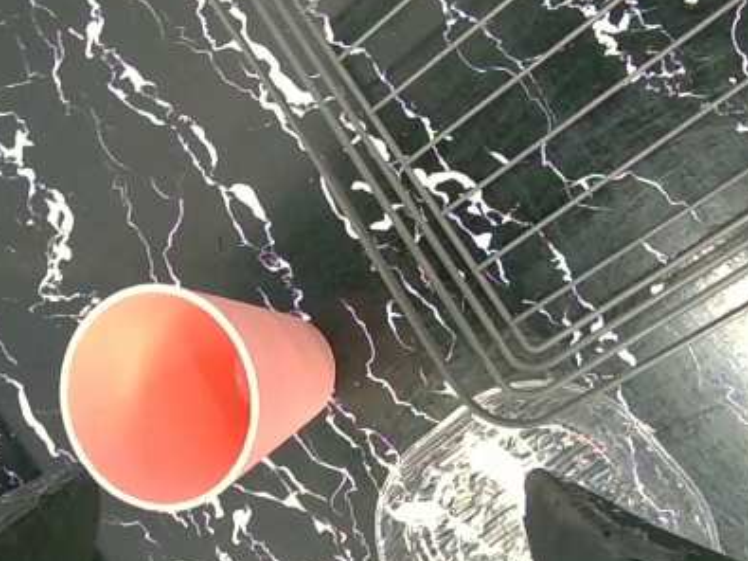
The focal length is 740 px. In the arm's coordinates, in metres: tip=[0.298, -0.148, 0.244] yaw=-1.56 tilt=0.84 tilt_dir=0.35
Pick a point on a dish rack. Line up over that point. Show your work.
Dish rack: pixel (578, 169)
Where the gripper would land: (478, 383)
Offset right in the picture ≈ 0.043 m
Offset up in the picture ≈ 0.102 m
Picture right, in the arm's axes = (cos(yaw), sin(yaw)) = (cos(-1.56), sin(-1.56)) = (0.011, -1.000)
Picture up, in the arm's axes = (-sin(yaw), cos(yaw)) = (1.000, 0.011)
Move = offset right * picture right + offset up * picture up = 0.043 * (0.011, -1.000) + 0.102 * (1.000, 0.011) = (0.102, -0.042) m
Goal = tip + move = (0.298, -0.148) + (0.102, -0.042) = (0.400, -0.190) m
Length of the move = sqrt(0.102^2 + (-0.042)^2) = 0.110 m
Lined up already (within 0.02 m)? 0.110 >= 0.02, so no
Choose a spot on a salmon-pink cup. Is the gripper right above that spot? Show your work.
Salmon-pink cup: pixel (182, 383)
Where the gripper would land: (478, 383)
Offset right in the picture ≈ -0.139 m
Offset up in the picture ≈ -0.002 m
Picture right, in the arm's axes = (cos(yaw), sin(yaw)) = (cos(-1.56), sin(-1.56)) = (0.011, -1.000)
Picture up, in the arm's axes = (-sin(yaw), cos(yaw)) = (1.000, 0.011)
Move = offset right * picture right + offset up * picture up = -0.139 * (0.011, -1.000) + (-0.002) * (1.000, 0.011) = (-0.004, 0.139) m
Goal = tip + move = (0.298, -0.148) + (-0.004, 0.139) = (0.294, -0.009) m
Length of the move = sqrt((-0.004)^2 + 0.139^2) = 0.139 m
Lined up (within 0.02 m)? 0.139 >= 0.02, so no
